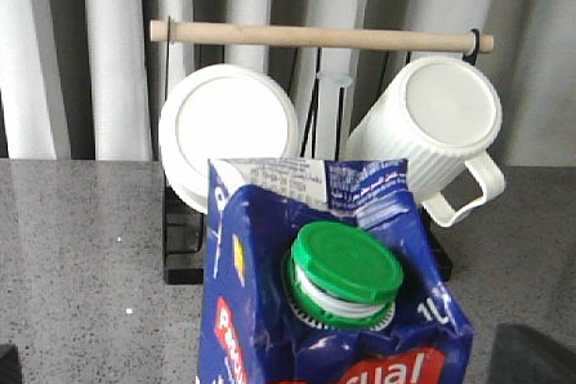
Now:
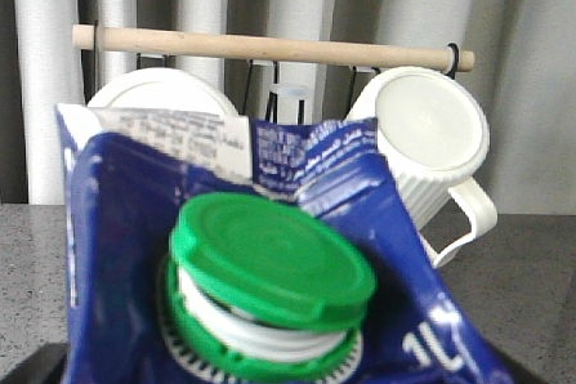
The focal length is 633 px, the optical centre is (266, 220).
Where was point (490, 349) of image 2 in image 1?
[462, 313]
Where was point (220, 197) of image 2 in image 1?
[316, 225]
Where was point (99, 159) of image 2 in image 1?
[247, 203]
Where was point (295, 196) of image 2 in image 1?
[354, 214]
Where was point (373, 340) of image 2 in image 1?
[401, 306]
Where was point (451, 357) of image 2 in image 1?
[442, 317]
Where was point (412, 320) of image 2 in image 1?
[423, 296]
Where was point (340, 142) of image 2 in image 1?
[383, 179]
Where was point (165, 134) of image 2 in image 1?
[276, 178]
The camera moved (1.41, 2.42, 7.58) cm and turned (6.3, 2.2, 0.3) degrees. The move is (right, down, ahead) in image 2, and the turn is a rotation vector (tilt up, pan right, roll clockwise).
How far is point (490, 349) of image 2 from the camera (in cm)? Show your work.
Same point in image 1: (462, 313)
Lens distortion: small
With the camera's turn undone = (462, 313) rotated by (-6.3, -2.2, -0.3) degrees = (440, 383)
Shift in x = 440 − 490 = -50 px
Pixels from centre = 440 − 266 = 174 px
Depth = (focal length × move right − pixels from centre × move ahead) ÷ shift = (633 × 1.41 − 174 × 7.58) ÷ (-50) = (892.53 − 1318.92) ÷ (-50) = -426.39 ÷ (-50) = 8.5 cm
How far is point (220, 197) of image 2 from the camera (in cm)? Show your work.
Same point in image 1: (316, 225)
Lens distortion: small
With the camera's turn undone = (316, 225) rotated by (-6.3, -2.2, -0.3) degrees = (292, 295)
Shift in y = 295 − 197 = 98 px
Pixels from centre = 295 − 220 = 75 px
Depth = (focal length × move down − pixels from centre × move ahead) ÷ shift = (633 × 2.42 − 75 × 7.58) ÷ 98 = (1531.86 − 568.5) ÷ 98 = 963.36 ÷ 98 = 9.8 cm
